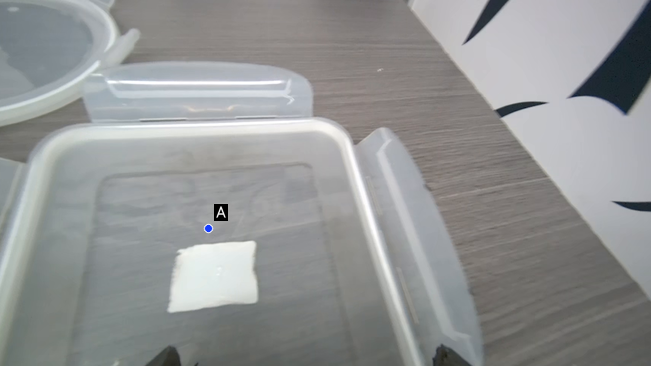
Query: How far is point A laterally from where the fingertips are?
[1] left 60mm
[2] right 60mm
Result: [1]
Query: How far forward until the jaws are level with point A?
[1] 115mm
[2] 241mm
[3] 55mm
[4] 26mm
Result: [3]
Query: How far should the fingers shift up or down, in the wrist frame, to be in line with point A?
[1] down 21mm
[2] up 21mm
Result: [2]
